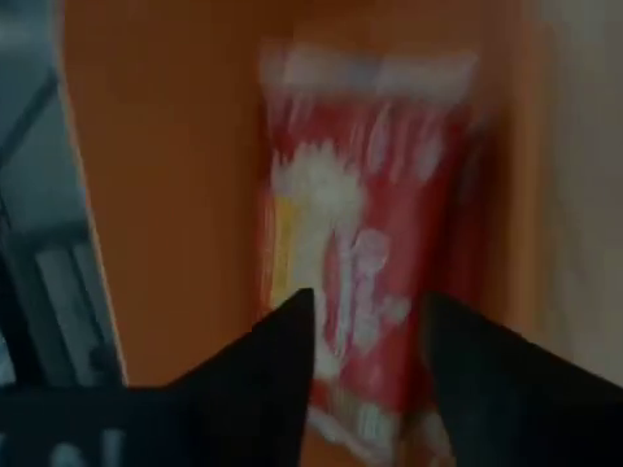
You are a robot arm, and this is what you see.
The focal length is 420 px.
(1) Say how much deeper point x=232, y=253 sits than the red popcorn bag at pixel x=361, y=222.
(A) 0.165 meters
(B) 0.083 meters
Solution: B
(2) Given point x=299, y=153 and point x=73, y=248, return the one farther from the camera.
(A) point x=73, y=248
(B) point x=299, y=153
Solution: A
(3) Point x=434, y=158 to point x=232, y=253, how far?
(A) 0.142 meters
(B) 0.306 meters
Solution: A
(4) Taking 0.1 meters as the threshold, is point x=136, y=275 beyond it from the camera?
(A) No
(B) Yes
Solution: B
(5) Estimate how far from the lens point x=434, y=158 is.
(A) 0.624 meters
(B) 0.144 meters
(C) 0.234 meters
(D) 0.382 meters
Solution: B
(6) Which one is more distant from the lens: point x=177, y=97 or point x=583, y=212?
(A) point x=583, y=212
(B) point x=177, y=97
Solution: B
